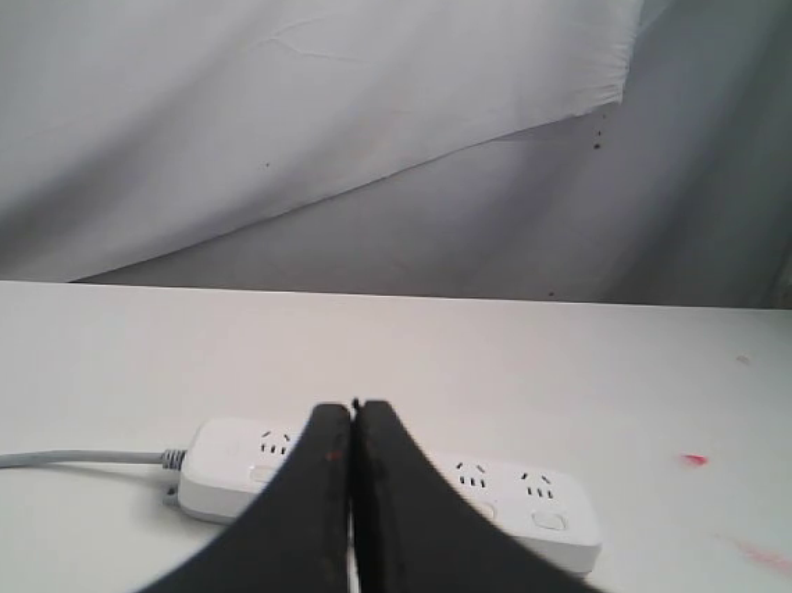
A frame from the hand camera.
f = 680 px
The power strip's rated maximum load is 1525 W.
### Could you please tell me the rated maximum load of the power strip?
The power strip's rated maximum load is 1525 W.

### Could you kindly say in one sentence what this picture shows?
The picture shows a white power strip on a pale tabletop, partly hidden by a dark pointed shape in the foreground, with draped fabric behind.

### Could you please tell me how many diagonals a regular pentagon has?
A regular pentagon has five diagonals.

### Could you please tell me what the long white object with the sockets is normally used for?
Powering several electrical devices.

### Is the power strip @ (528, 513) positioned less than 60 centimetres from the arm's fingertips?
yep

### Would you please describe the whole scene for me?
A white power strip with a grey cable lies on a pale, plain surface that has a few reddish marks on the right. Behind it hangs a wrinkled white and grey sheet. A dark, pointed shape, likely part of the gripper, rises from the bottom edge and hides the middle of the strip.

